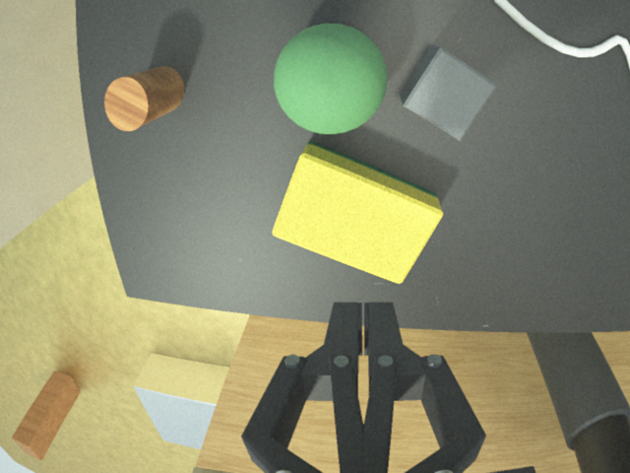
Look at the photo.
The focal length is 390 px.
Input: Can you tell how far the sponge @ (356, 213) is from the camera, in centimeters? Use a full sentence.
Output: In camera coordinates, the sponge @ (356, 213) has a depth of 22.2 centimetres.
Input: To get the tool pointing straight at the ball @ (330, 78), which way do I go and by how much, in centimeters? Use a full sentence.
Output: Lining the jaws up with the ball @ (330, 78) requires a translation of 1.4 centimetres left and 8.1 centimetres up.
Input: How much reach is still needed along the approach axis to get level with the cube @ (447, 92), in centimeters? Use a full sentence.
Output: Moving straight along its axis, the tool tip reaches the level of the cube @ (447, 92) after 7.5 centimetres.
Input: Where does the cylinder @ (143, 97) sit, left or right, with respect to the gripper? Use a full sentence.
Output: Compared with the jaws, the cylinder @ (143, 97) is off to the left.
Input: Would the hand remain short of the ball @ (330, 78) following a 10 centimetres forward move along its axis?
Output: no
